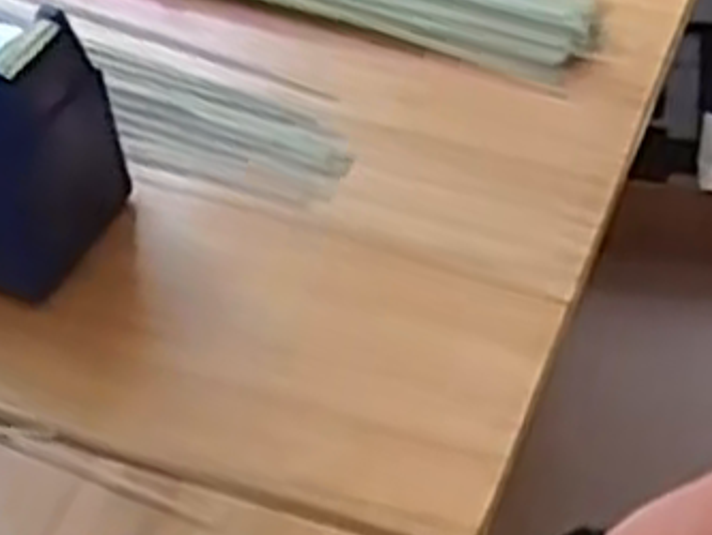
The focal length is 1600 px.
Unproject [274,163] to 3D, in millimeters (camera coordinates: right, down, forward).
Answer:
(-33, -41, 640)

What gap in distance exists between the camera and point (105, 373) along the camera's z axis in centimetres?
56.3

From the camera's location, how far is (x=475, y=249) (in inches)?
24.04

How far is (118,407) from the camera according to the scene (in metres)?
0.554

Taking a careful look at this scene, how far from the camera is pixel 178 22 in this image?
708 millimetres

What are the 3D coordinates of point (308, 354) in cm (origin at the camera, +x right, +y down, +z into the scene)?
(-1.7, 3.1, 57.3)

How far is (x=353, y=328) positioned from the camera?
0.581 metres

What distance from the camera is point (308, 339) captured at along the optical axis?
57.7 cm

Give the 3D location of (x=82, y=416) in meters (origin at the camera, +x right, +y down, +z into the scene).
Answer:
(-0.095, 0.052, 0.553)

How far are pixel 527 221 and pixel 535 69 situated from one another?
8.3cm

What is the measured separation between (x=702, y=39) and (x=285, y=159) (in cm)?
82.6

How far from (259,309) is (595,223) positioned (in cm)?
13.2

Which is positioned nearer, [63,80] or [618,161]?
[63,80]

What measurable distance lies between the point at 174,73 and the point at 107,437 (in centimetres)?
19.1

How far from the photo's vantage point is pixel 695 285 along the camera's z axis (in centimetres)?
127.6

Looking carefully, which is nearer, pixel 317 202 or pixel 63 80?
pixel 63 80

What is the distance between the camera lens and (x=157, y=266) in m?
0.605

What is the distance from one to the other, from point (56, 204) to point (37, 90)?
0.045 metres

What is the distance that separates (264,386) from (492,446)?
0.270 feet

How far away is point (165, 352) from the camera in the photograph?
0.572 meters
